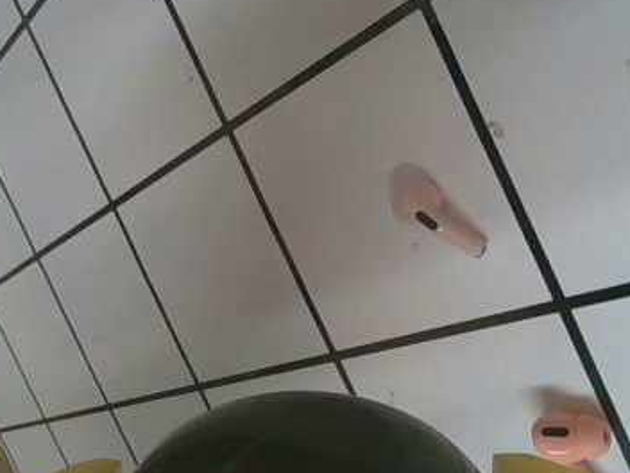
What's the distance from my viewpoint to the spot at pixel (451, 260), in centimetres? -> 23.3
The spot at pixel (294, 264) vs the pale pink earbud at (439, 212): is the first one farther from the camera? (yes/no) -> yes
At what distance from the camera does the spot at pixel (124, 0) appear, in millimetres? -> 292
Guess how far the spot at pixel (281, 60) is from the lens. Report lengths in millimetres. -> 250
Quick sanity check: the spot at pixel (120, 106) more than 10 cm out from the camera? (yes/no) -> yes
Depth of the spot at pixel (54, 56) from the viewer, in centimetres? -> 33.8
